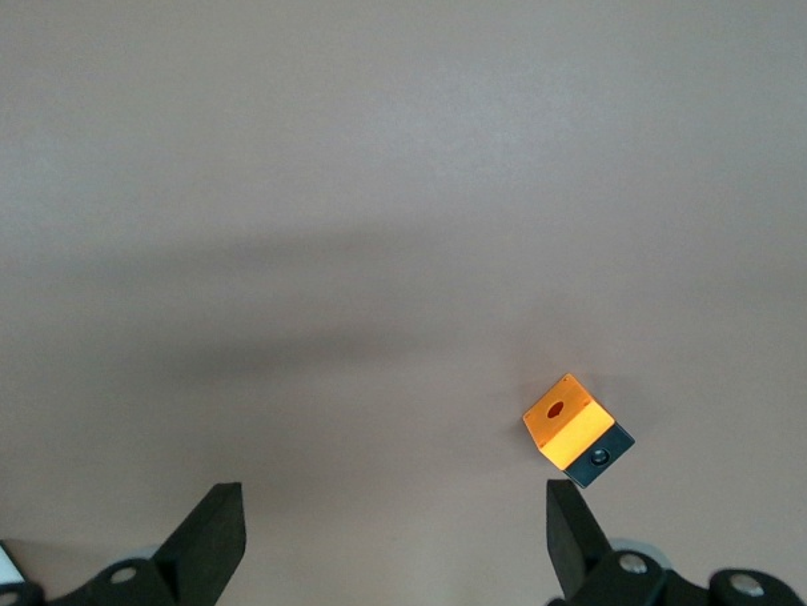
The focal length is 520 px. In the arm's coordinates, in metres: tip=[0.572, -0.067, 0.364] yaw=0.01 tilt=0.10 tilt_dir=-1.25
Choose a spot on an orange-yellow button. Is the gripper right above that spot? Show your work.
Orange-yellow button: pixel (566, 421)
Going straight down, the gripper lands at: (403, 282)
Gap right in the image ≈ 0.154 m
Gap up in the image ≈ -0.127 m
Image right, in the arm's axes = (cos(yaw), sin(yaw)) = (cos(0.01), sin(0.01)) = (1.000, 0.010)
Image up, in the arm's axes = (-sin(yaw), cos(yaw)) = (-0.010, 1.000)
Move = gap right · image right + gap up · image up = 0.154 · (1.000, 0.010) + (-0.127) · (-0.010, 1.000) = (0.155, -0.125) m
Goal = tip + move = (0.572, -0.067) + (0.155, -0.125) = (0.727, -0.192) m
Length of the move = √(0.155² + (-0.125)²) = 0.199 m
Lined up (within 0.02 m)? 0.199 ≥ 0.02, so no
